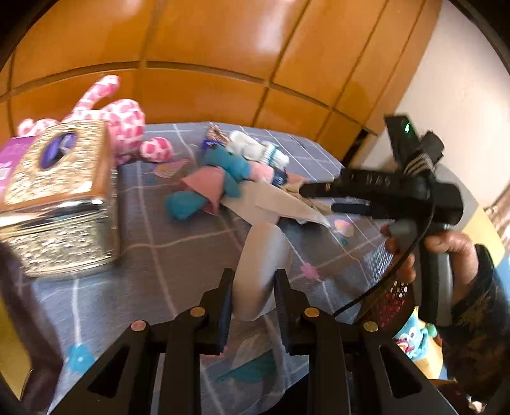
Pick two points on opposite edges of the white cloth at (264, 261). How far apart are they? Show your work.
Real span ≈ 6.4 cm
Edge pixels: (245, 321), (277, 226)
Apparent span = √((277 − 245)² + (321 − 226)²) = 100 px
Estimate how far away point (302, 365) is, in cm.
16.6
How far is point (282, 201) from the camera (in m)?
0.255
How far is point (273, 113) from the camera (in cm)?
62.9
